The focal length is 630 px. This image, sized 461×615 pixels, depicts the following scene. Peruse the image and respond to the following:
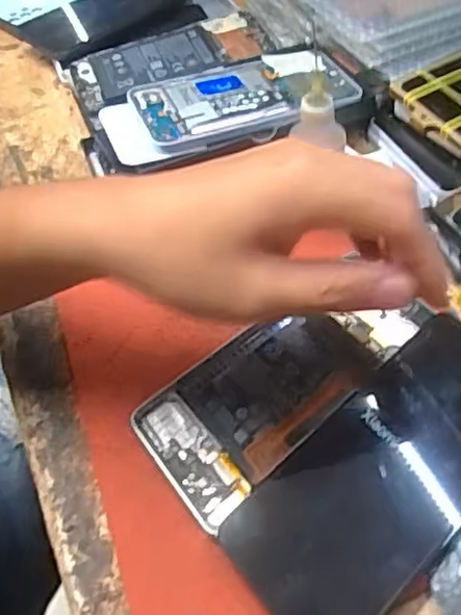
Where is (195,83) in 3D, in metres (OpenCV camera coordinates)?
(-0.027, -0.165, 0.449)

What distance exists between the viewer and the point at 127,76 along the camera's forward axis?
0.493m

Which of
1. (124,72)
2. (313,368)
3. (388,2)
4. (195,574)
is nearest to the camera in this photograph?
(195,574)

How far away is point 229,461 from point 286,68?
0.291 meters

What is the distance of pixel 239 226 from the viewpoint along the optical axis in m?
0.240

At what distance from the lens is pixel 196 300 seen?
25.4 centimetres

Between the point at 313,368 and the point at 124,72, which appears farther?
the point at 124,72

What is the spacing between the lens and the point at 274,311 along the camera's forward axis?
252 millimetres

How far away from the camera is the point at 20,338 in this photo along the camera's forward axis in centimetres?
38.9

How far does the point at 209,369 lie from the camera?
0.349m

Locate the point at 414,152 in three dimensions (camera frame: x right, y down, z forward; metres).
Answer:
(0.125, -0.104, 0.407)

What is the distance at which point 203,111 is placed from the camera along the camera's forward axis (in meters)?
0.421

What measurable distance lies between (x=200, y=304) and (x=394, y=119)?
9.33 inches

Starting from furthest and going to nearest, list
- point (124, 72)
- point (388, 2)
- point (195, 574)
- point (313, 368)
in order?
point (124, 72) → point (388, 2) → point (313, 368) → point (195, 574)

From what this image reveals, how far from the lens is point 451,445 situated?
30.5 centimetres

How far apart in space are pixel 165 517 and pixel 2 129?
1.098 ft

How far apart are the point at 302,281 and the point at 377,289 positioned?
0.032 m

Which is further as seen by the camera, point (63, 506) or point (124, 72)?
point (124, 72)

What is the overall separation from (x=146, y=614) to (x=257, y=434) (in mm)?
81

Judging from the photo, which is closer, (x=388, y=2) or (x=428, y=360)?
(x=428, y=360)

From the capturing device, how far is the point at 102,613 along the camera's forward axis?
30.5 cm

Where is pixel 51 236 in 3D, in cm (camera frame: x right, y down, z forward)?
(-7.2, -3.1, 27.0)

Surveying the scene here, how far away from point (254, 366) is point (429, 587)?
0.409 ft
